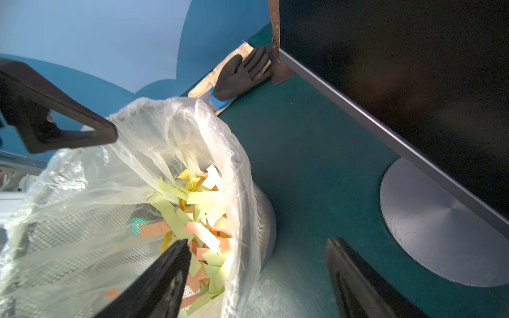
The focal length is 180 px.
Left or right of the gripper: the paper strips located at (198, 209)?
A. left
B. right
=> A
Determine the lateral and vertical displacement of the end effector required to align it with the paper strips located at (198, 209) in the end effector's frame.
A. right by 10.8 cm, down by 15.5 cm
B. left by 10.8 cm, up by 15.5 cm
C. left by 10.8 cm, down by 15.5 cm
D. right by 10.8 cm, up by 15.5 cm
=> C
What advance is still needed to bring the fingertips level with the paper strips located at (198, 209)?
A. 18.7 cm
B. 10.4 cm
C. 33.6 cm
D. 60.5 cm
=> A
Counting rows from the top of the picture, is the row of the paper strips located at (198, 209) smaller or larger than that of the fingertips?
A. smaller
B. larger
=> A
